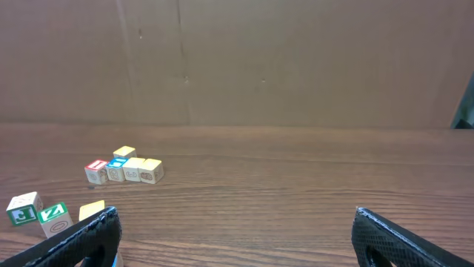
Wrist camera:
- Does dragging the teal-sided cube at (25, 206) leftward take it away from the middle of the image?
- Yes
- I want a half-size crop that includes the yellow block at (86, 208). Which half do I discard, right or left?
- Right
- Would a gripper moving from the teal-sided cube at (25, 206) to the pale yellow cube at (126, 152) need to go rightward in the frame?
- Yes
